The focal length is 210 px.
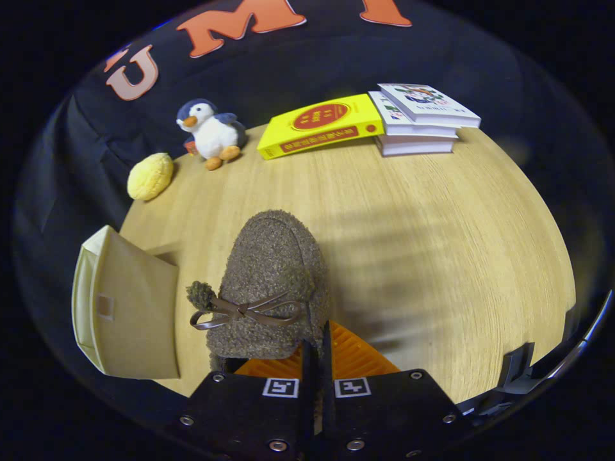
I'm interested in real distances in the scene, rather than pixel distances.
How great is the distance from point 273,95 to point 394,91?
1.232 feet

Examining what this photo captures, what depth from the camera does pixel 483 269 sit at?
20.1 centimetres

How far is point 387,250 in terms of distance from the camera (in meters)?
0.26

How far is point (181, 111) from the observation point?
1.177 ft

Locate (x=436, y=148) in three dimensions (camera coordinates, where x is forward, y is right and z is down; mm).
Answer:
(323, 247, -186)

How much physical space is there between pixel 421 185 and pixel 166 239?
0.53 metres

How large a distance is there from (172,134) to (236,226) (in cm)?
63.2

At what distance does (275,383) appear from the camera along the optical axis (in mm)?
64

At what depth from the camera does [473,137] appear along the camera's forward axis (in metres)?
0.34

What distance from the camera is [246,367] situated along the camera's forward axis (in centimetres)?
8.3

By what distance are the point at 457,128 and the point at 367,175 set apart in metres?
0.22

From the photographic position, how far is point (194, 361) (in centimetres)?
23.4

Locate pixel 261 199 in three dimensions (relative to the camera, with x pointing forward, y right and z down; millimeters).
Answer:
(372, -83, -65)

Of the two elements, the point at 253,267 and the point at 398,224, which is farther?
the point at 398,224

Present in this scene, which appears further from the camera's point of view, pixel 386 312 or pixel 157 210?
pixel 157 210

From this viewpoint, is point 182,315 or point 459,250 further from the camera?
point 182,315

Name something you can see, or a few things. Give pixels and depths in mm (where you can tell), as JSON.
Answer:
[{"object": "bare table", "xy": [444, 255], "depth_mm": 230}, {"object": "cream storage box", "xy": [124, 307]}, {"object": "fuzzy brown shoe", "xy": [271, 289], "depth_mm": 123}]

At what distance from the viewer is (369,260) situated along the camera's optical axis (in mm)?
257
